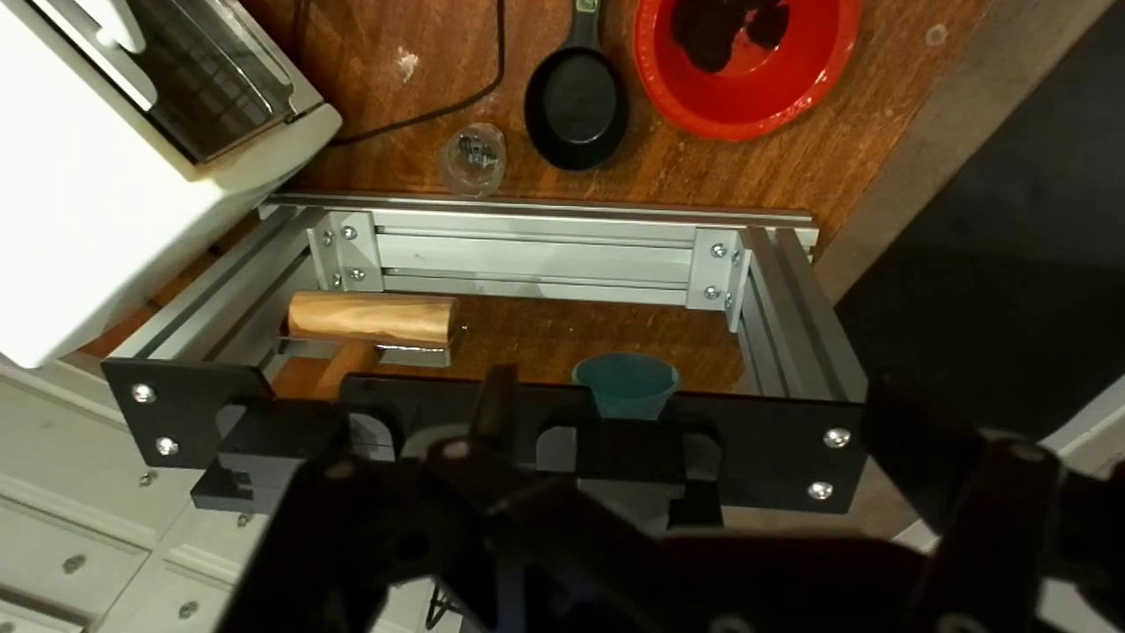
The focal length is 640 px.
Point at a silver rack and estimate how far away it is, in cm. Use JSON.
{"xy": [535, 256], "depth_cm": 55.3}
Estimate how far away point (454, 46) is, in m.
0.504
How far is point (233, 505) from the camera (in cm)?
34.0
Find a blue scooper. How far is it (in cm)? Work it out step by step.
Position in the image: (626, 381)
Edges: (576, 383), (678, 388)
Apparent size = √((678 − 576)² + (388 − 383)²) = 102 px
Actual size ≈ 6.5 cm
Distance = focal length × actual size ÷ apparent size = 640 × 6.5 ÷ 102 = 40.8 cm
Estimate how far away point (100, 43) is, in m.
0.327
